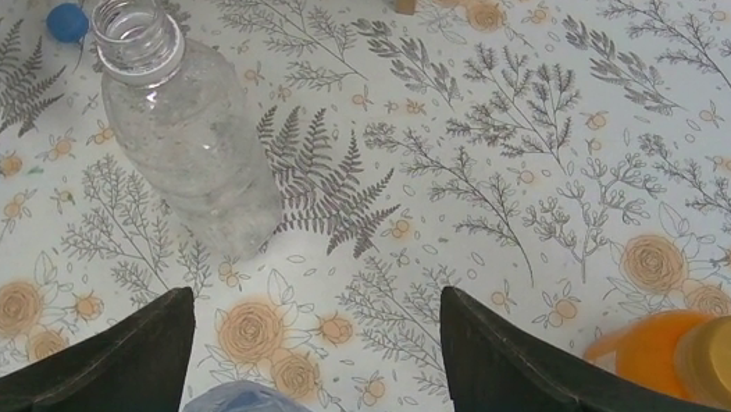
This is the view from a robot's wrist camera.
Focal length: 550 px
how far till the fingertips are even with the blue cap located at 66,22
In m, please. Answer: 0.343 m.
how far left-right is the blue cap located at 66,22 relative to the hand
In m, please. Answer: 0.214 m to the left.
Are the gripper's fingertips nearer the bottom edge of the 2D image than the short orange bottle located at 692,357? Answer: No.
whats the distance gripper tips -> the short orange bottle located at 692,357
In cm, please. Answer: 18.2 cm.
